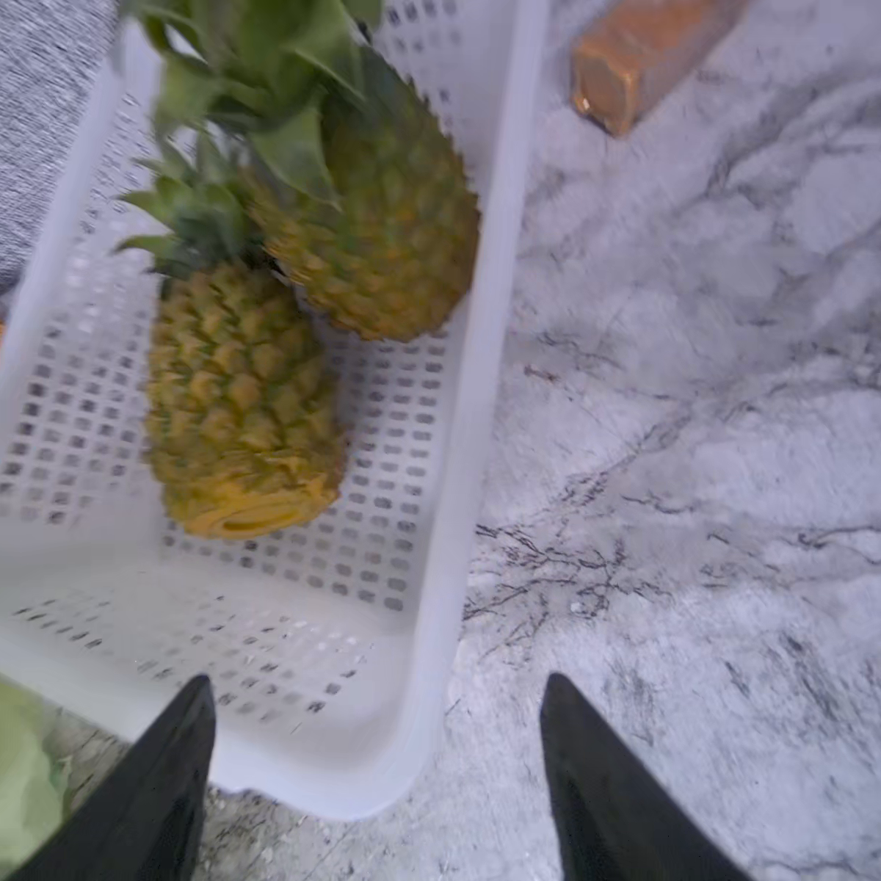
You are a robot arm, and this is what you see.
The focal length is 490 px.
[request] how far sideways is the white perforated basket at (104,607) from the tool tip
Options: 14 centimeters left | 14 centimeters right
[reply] 14 centimeters left
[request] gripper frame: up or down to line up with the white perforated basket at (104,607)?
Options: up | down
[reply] down
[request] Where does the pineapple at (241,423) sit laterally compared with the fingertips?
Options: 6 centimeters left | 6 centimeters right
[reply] 6 centimeters left
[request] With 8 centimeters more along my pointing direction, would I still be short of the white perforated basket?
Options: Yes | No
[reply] Yes
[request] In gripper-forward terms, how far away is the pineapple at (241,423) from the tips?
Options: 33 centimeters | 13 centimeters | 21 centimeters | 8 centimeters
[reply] 13 centimeters
